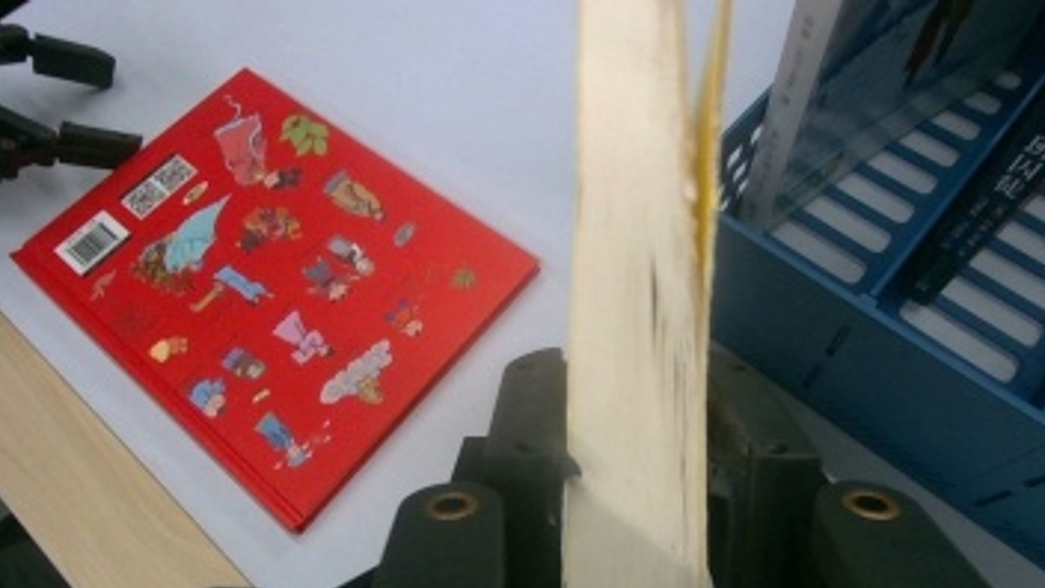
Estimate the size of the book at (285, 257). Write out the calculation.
Actual span ≈ 17.4 cm
Endpoints: (153, 397), (380, 158)
Span in pixels = √((380 − 153)² + (397 − 158)²) = 330 px
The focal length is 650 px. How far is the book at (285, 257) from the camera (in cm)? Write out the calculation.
Depth = focal length × actual span / span in pixels = 650 × 17.4 / 330 = 34.3 cm
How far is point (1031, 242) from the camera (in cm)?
32.5
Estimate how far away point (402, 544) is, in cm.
6.4
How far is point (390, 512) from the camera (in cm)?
29.7
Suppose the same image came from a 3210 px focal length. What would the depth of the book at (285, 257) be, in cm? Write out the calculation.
Depth = focal length × actual span / span in pixels = 3210 × 17.4 / 330 = 169.3 cm
